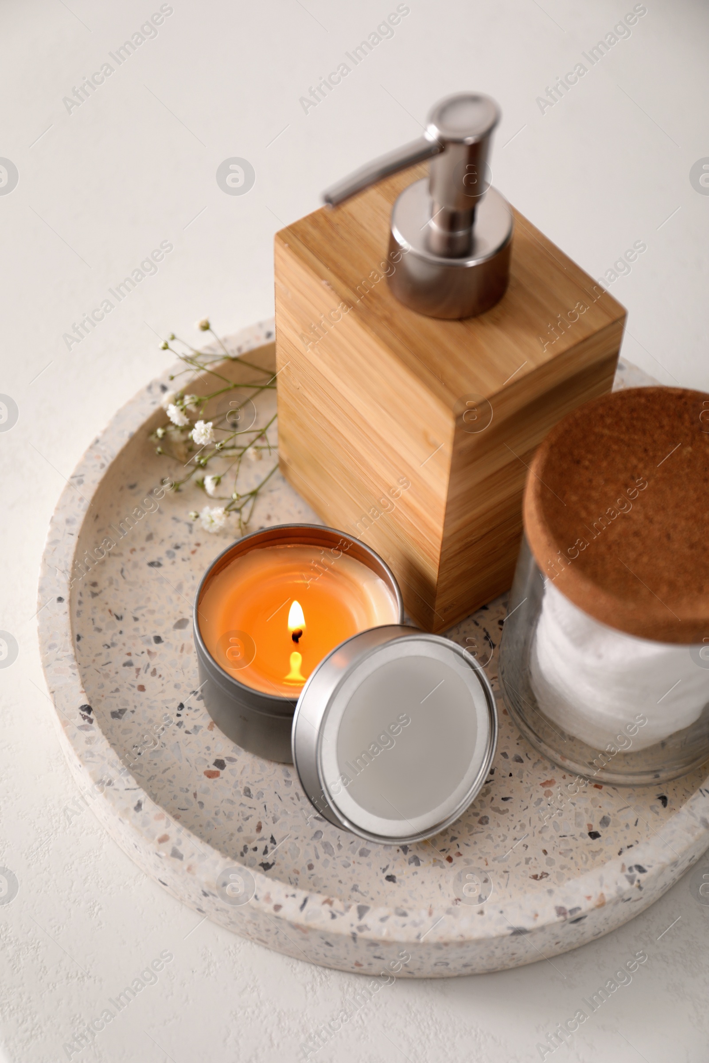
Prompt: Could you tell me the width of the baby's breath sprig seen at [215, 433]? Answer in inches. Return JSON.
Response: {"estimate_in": 1.7}

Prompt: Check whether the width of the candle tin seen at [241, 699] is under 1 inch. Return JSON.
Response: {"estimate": false}

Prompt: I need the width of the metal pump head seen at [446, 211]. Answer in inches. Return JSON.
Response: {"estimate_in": 2.3}

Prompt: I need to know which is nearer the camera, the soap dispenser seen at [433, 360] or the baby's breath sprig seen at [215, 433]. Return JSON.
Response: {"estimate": "soap dispenser"}

